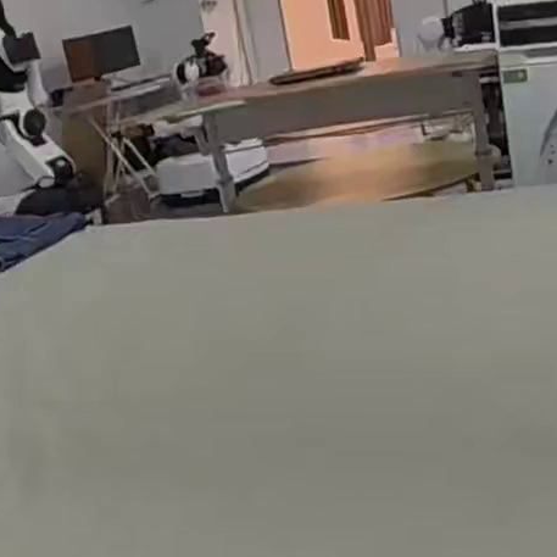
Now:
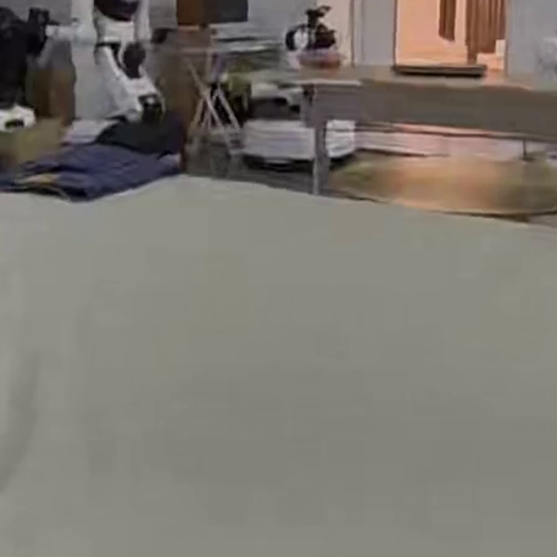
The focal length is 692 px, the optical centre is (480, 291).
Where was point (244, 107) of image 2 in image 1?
[152, 149]
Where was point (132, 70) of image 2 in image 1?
[35, 137]
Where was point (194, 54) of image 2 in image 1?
[93, 108]
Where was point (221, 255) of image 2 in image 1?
[127, 292]
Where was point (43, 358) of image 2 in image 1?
out of view
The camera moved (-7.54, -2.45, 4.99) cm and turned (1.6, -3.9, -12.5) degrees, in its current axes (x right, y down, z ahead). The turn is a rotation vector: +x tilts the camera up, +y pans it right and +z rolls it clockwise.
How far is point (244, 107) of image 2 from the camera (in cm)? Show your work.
Match in image 1: (152, 149)
Lens distortion: too large to triangulate
Estimated depth ≈ 423.4 cm
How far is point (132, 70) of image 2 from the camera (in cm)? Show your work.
Match in image 1: (35, 137)
Lens distortion: too large to triangulate
Estimated depth ≈ 346.8 cm
